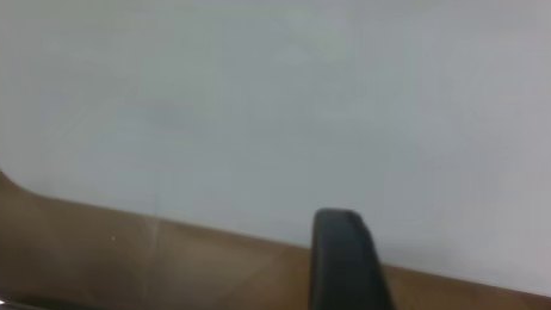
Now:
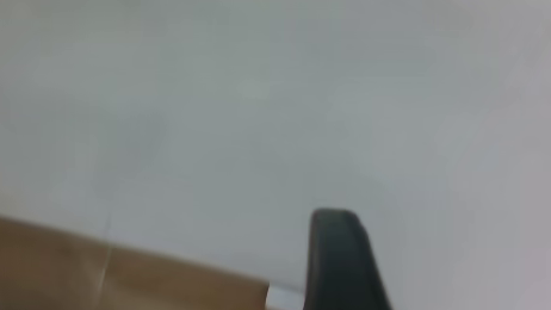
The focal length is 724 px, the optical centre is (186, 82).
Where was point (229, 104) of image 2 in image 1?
[268, 69]
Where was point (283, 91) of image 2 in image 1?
[323, 51]
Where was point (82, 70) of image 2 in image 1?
[117, 45]
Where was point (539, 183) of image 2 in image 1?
out of view
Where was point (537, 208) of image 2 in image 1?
out of view
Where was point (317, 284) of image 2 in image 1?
on the gripper
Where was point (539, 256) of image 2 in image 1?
out of view
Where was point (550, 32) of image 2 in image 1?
out of view
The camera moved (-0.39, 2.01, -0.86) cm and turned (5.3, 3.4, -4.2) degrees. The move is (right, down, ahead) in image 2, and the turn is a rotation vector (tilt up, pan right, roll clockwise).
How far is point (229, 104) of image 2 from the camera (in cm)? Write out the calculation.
Same point in image 1: (268, 69)
Lens distortion: small
Corrected for the turn = (268, 69) rotated by (-5.3, -3.4, 4.2) degrees = (223, 140)
Disparity in y = 140 - 104 = 36 px
Pixels from centre = 140 - 82 = 58 px
Depth = (focal length * move down - pixels from centre * move ahead) / disparity = (724 * 2.01 - 58 * (-0.86)) / 36 = (1455.24 - (-49.88)) / 36 = 1505.12 / 36 = 41.8 cm
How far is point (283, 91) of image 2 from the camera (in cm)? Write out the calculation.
Same point in image 1: (323, 51)
Lens distortion: small
Corrected for the turn = (323, 51) rotated by (-5.3, -3.4, 4.2) degrees = (278, 126)
Disparity in y = 126 - 91 = 35 px
Pixels from centre = 126 - 82 = 44 px
Depth = (focal length * move down - pixels from centre * move ahead) / disparity = (724 * 2.01 - 44 * (-0.86)) / 35 = (1455.24 - (-37.84)) / 35 = 1493.08 / 35 = 42.7 cm
